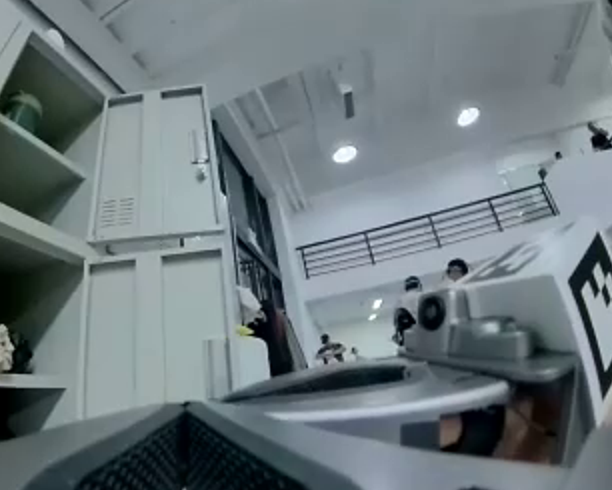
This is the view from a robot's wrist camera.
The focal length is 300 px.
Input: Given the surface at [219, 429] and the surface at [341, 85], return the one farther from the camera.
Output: The surface at [341, 85].
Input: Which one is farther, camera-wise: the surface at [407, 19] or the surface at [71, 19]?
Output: The surface at [407, 19].
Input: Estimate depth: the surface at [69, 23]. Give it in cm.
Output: 90.6 centimeters.
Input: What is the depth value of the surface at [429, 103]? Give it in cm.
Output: 438.6 centimeters.
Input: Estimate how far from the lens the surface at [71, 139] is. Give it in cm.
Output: 56.6 centimeters.
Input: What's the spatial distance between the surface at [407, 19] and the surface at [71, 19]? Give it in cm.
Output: 168.0 centimeters.
